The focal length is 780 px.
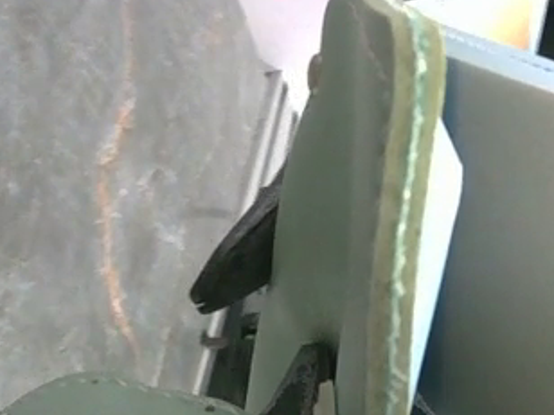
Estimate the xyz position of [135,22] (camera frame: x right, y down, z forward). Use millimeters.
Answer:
(-72, -95, 420)

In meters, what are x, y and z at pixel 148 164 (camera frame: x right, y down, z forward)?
(-0.063, -0.021, 0.399)

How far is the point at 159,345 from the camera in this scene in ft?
1.219

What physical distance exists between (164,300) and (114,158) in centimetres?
7.3

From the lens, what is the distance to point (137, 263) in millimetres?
367

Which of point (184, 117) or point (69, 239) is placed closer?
point (69, 239)

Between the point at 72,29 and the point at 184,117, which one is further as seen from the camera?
the point at 184,117

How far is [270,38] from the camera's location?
65.5 cm

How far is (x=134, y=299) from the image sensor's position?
1.172 ft

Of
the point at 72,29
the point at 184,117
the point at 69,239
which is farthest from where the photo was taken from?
the point at 184,117

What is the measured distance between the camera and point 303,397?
10.8 centimetres

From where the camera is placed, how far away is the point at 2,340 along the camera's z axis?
265 millimetres

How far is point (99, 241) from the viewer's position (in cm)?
34.0

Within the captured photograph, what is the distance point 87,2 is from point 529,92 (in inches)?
11.91

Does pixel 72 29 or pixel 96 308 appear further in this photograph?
pixel 72 29

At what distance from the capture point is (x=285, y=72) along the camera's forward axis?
0.671m

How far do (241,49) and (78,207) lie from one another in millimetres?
295

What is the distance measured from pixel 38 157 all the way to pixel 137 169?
3.16 inches

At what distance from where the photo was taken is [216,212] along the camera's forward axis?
1.568 feet

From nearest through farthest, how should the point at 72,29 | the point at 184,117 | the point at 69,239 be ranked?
the point at 69,239 < the point at 72,29 < the point at 184,117

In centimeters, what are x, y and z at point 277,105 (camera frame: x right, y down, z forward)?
(0.2, -8.4, 65.6)

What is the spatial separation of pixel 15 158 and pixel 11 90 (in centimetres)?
2.7

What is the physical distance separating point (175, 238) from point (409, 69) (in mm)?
344
